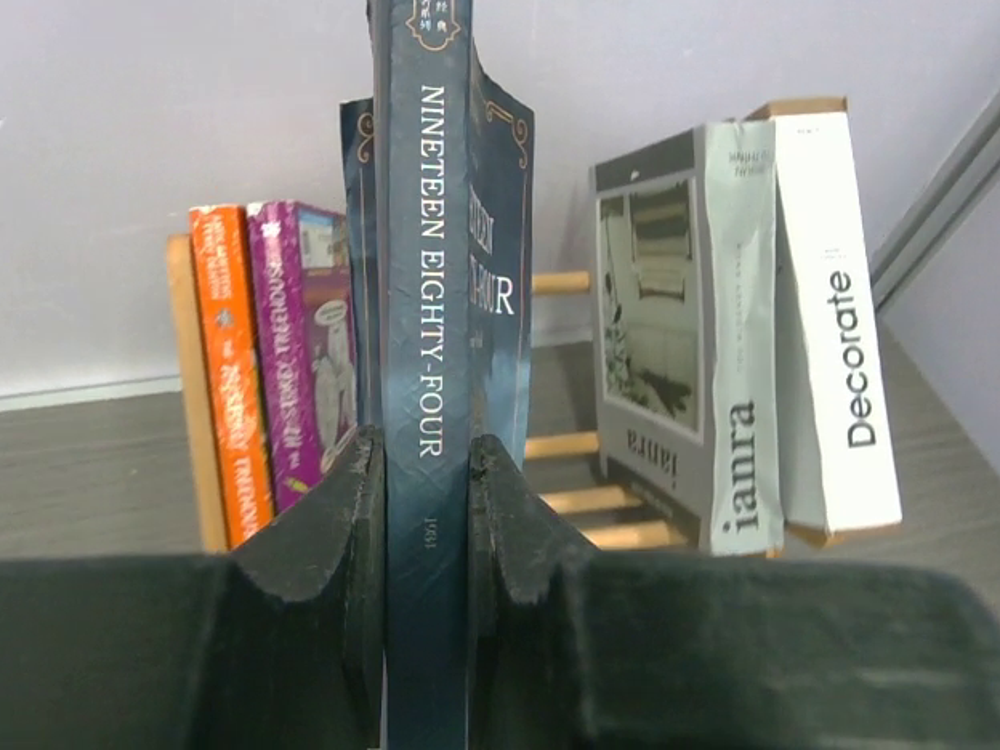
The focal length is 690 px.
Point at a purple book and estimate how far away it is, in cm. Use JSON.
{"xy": [302, 260], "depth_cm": 34.1}
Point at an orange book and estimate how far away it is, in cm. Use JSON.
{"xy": [217, 221], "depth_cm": 32.9}
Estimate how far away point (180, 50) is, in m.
0.383
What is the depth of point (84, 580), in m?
0.034
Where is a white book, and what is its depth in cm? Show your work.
Pixel: (838, 476)
Endpoints: (778, 323), (873, 310)
Span in pixels = sqrt((873 - 778)^2 + (323 - 310)^2) = 96 px
Real span ≈ 4.4 cm
Distance = focal length * real span / span in pixels = 690 * 4.4 / 96 = 31.6 cm
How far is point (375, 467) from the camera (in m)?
0.120
